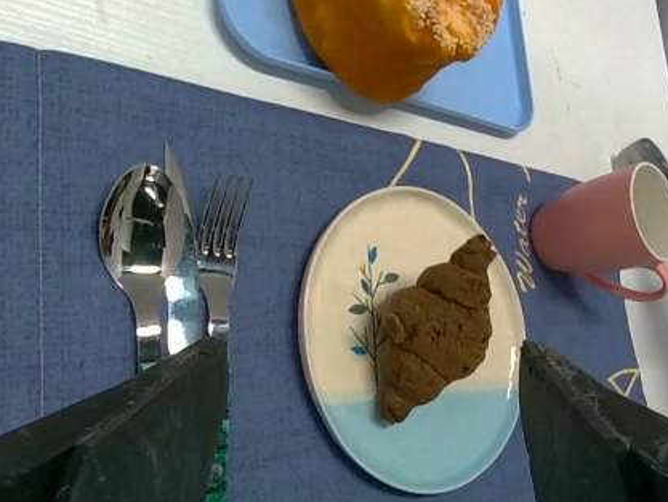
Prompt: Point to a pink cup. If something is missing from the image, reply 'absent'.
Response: (606, 220)

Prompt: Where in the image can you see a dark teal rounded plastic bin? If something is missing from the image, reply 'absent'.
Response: absent

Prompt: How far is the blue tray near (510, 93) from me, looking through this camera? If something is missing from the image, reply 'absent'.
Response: 56.1 cm

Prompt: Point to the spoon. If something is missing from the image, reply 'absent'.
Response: (135, 238)

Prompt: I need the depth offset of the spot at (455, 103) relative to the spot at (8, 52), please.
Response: 20.0 cm

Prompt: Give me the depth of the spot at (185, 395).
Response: 11.9 cm

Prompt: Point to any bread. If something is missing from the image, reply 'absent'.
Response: (439, 329)

